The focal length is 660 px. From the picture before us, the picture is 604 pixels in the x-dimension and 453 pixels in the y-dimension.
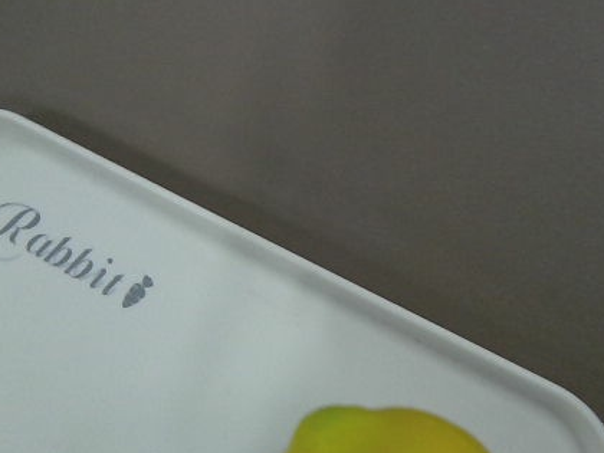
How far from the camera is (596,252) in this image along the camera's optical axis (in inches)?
9.06

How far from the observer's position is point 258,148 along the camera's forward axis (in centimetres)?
27.1

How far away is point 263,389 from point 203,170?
0.092m

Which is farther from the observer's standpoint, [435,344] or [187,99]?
[187,99]

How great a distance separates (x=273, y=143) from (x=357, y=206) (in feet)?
0.142

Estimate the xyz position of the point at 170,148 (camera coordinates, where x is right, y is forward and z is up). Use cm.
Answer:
(-5.5, 28.3, 3.3)

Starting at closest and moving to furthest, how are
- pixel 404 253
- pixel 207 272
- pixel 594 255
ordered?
pixel 594 255 < pixel 404 253 < pixel 207 272

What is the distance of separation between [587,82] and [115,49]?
0.639 ft

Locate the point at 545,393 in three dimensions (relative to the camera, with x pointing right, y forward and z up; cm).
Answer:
(8.3, 22.2, -5.7)

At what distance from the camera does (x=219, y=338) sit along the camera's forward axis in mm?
271

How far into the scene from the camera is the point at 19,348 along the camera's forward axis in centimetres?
29.9

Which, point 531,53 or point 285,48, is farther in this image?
point 285,48

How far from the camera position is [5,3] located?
313mm

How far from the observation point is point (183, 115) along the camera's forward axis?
28.2cm

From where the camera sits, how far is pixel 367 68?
258mm

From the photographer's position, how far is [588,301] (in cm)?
23.0

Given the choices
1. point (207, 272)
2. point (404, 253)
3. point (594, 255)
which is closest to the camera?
point (594, 255)

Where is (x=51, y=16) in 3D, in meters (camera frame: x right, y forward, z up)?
(-0.112, 0.305, 0.094)

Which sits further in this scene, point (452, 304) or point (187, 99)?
point (187, 99)

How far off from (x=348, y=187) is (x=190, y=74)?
0.278ft

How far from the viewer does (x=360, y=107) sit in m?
0.259

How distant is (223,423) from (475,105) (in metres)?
0.158

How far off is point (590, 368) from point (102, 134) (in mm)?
218
